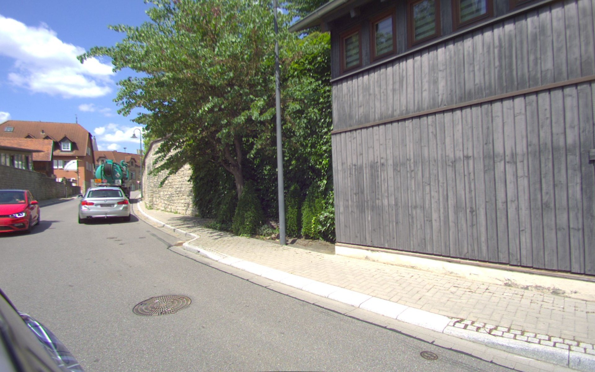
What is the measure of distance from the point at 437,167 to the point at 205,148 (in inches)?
376

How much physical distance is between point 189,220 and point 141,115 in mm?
4592

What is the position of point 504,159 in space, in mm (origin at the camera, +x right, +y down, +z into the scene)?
(2862, -337, 4181)

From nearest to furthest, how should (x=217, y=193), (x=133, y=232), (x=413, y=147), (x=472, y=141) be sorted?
(x=472, y=141) → (x=413, y=147) → (x=133, y=232) → (x=217, y=193)

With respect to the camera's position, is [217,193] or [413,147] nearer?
[413,147]

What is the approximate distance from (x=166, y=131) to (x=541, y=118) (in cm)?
978

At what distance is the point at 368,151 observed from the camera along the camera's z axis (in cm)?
573

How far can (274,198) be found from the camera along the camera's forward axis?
34.7 feet

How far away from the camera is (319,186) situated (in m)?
8.77

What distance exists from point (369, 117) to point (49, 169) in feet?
149

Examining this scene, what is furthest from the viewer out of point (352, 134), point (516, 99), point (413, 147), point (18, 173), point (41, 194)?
point (41, 194)

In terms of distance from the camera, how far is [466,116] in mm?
4487

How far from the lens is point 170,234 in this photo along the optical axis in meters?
10.2

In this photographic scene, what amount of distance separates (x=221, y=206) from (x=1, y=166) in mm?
18669

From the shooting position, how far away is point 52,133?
50.9m

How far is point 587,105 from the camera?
364cm

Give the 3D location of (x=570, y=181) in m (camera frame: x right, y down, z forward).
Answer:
(3.29, -0.04, 3.65)

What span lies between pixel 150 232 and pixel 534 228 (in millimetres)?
10201

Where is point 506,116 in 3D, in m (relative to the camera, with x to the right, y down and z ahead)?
(2.88, -0.89, 4.17)

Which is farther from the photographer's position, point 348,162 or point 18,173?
point 18,173

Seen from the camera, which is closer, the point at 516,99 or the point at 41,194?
the point at 516,99

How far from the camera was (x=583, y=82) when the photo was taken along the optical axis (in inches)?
139

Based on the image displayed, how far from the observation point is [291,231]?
8794 millimetres
